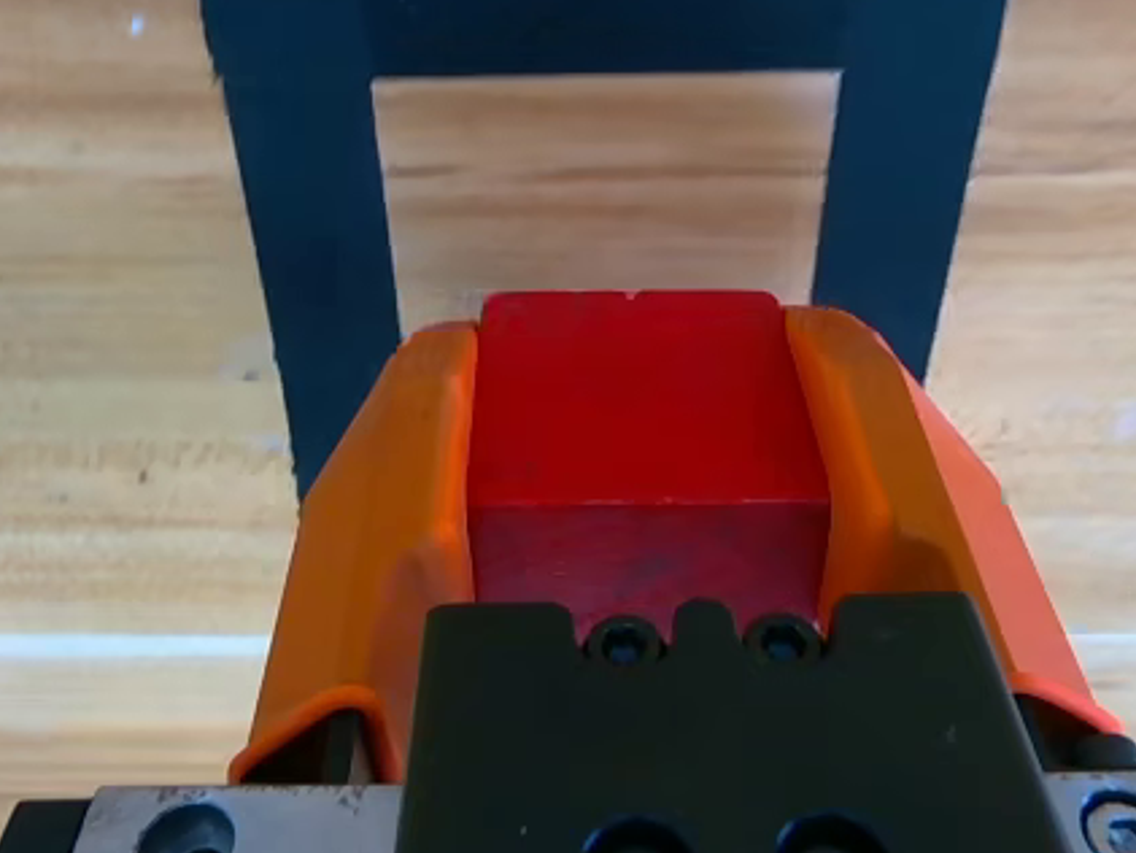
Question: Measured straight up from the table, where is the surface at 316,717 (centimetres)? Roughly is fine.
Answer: 8 centimetres

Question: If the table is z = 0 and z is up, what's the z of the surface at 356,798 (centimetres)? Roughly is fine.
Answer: 9 centimetres

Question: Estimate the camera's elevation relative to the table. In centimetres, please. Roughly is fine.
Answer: 13 centimetres

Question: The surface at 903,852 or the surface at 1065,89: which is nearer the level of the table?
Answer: the surface at 1065,89

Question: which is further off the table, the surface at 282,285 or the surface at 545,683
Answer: the surface at 545,683

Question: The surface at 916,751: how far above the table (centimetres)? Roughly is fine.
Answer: 10 centimetres

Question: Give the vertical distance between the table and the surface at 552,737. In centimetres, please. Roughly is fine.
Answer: 9 centimetres

